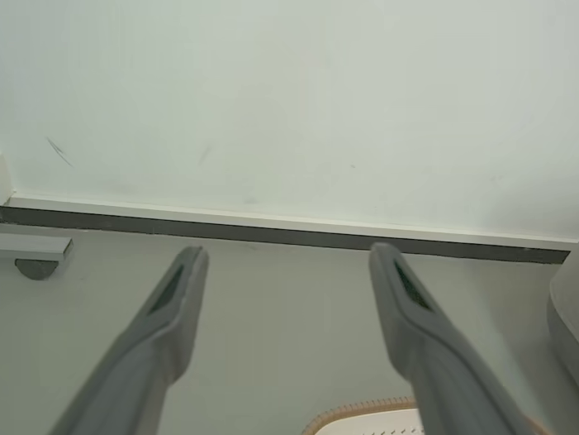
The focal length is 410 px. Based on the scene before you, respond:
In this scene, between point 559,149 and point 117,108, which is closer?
point 117,108

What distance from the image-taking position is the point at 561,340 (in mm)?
653

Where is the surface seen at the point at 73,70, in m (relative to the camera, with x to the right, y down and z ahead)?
(-0.354, -0.241, 0.648)

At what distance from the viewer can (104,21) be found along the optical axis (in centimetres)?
60.9

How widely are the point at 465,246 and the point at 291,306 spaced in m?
0.431

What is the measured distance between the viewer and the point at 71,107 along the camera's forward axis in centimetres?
68.3

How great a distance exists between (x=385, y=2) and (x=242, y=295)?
1.769 feet

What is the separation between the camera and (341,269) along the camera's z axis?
0.831m

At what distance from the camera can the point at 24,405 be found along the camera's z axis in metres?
0.523

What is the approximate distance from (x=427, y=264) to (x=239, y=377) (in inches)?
19.12

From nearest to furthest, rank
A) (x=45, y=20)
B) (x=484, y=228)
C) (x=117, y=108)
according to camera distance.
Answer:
1. (x=45, y=20)
2. (x=117, y=108)
3. (x=484, y=228)

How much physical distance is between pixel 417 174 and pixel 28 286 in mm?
748

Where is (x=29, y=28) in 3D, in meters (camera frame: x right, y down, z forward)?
(-0.405, -0.295, 0.608)

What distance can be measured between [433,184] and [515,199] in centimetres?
18.7

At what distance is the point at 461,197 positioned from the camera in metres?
0.827

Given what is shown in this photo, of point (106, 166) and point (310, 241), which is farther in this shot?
point (310, 241)

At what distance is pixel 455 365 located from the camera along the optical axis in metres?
0.072

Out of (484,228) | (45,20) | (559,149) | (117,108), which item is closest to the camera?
(45,20)

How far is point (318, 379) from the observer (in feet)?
2.035

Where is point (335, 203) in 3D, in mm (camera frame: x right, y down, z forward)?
(94, -27, 825)

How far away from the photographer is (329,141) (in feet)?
2.437

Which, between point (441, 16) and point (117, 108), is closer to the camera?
point (441, 16)

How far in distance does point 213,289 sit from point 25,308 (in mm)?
315
